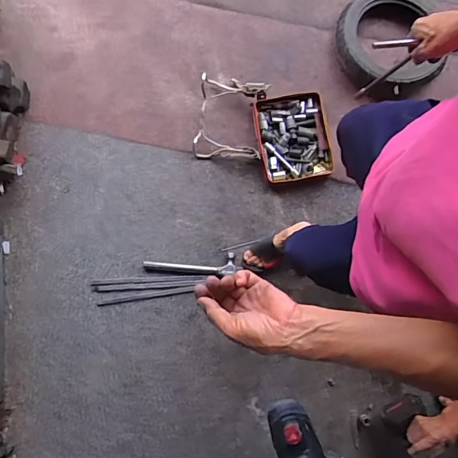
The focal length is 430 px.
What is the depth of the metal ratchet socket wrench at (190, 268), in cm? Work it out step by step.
Opposite edges: (143, 267), (236, 257)
Real span across the line of sight: about 29.2 cm
Span in pixels = sqrt((236 - 143)^2 + (267 - 257)^2) = 94 px
Distance from the camera = focal length * real span / span in pixels = 430 * 29.2 / 94 = 133.6 cm
